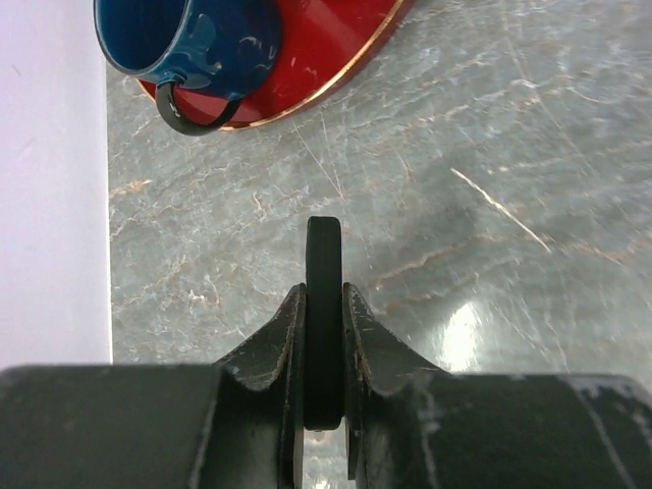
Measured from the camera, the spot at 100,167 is 41.5cm away.
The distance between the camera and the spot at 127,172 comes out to 38.5cm.
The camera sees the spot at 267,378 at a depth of 7.0cm.
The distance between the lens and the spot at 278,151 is 29.3cm.
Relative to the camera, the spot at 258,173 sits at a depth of 30.4cm.
